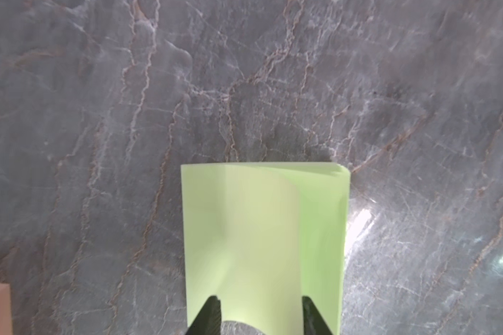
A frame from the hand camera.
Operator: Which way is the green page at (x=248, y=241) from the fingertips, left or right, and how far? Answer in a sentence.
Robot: Relative to the jaws, the side-to-side position of the green page is 0.003 m to the left.
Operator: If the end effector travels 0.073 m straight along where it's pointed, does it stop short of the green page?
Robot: No.
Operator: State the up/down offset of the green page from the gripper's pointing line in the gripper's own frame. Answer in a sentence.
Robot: In the eye-in-hand camera, the up/down gap between the gripper's aim and the green page is 0.004 m up.
